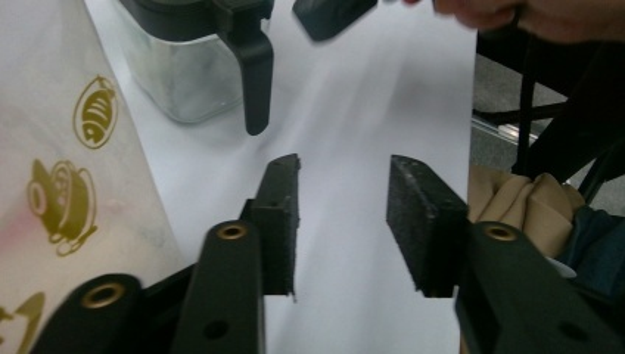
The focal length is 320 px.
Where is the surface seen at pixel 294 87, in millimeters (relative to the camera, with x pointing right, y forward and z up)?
(-14, 240, 67)

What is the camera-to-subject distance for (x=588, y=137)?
0.347 meters

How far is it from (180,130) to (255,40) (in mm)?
86

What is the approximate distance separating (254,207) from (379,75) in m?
0.222

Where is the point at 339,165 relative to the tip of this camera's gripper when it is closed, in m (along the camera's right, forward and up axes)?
(0.008, 0.105, 0.010)

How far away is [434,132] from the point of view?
0.823 ft

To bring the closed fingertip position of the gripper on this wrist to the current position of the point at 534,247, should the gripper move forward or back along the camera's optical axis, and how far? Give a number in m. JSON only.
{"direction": "back", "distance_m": 0.045}

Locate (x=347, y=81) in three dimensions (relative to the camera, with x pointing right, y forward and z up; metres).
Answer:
(0.028, 0.255, 0.076)

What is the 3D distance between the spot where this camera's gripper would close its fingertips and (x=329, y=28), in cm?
9.8

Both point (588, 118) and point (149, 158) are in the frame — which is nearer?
point (149, 158)

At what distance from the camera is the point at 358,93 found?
25.2 centimetres

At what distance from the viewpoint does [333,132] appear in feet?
0.750

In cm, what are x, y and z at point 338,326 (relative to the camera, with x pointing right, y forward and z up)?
(1.4, 16.8, -7.9)

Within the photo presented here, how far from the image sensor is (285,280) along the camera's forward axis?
0.080 m

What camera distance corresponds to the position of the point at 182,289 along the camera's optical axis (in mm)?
70

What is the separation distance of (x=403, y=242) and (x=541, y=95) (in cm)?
146.9

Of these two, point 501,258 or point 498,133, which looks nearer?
point 501,258

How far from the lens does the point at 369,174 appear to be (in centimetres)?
21.8

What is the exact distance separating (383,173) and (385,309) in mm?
88

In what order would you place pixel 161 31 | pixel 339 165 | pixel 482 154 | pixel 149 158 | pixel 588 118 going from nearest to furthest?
pixel 161 31 → pixel 149 158 → pixel 339 165 → pixel 588 118 → pixel 482 154

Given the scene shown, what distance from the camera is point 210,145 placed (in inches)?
7.96

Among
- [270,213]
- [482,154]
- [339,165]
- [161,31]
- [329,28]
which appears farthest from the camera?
[482,154]

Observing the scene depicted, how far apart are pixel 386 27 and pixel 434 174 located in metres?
0.250

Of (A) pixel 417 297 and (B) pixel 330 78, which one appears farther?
(B) pixel 330 78

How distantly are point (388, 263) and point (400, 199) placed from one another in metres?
0.105

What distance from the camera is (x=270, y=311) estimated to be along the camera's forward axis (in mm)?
164

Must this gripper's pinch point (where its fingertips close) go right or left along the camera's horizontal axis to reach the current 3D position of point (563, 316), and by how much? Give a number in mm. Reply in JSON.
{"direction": "right", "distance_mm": 29}
